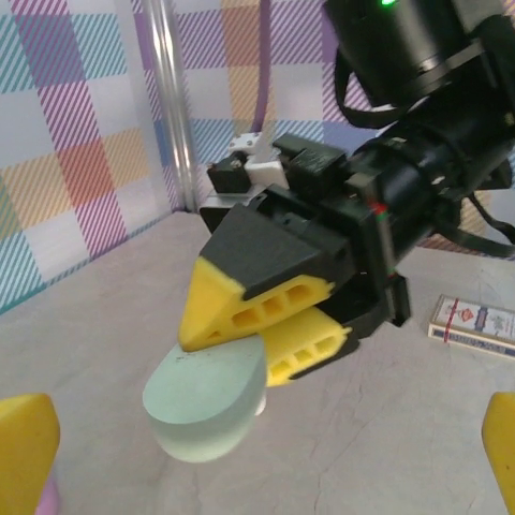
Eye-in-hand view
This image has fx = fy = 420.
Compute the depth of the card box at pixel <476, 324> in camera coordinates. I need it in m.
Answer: 0.427 meters, roughly.
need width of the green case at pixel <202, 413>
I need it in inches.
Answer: It measures about 1.8 inches.
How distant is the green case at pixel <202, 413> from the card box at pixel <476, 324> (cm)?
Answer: Straight line: 36.8 centimeters.
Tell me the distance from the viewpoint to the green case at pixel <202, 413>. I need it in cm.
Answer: 14.6 centimeters.
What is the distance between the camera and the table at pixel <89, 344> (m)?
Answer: About 0.475 meters.
